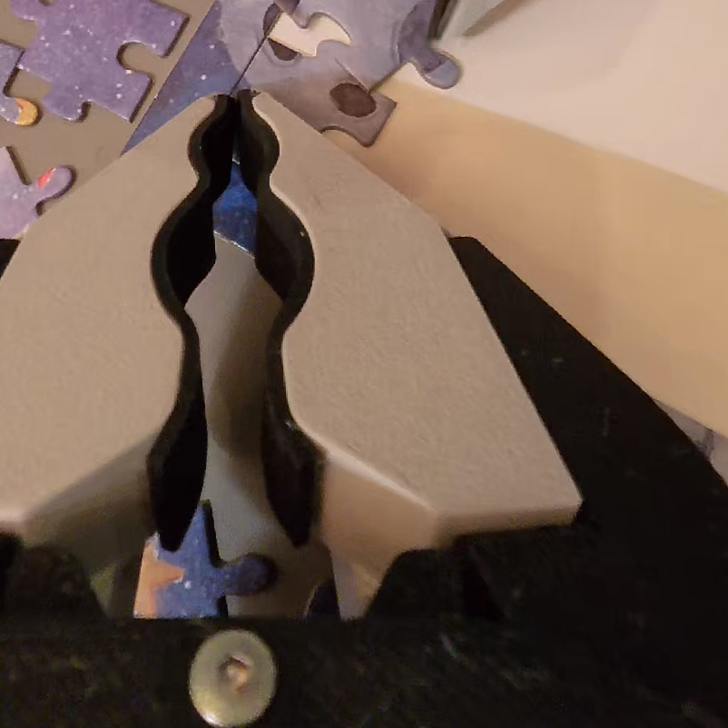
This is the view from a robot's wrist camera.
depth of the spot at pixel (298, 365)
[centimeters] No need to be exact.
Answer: 8 cm.
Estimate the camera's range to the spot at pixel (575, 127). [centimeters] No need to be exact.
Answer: 14 cm.
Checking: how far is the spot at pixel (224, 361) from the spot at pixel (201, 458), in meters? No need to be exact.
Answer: 0.03 m.
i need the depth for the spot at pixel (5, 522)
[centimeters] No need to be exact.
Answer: 6 cm.
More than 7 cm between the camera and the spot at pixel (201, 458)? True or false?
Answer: True.
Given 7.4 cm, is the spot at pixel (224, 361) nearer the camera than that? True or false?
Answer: False.
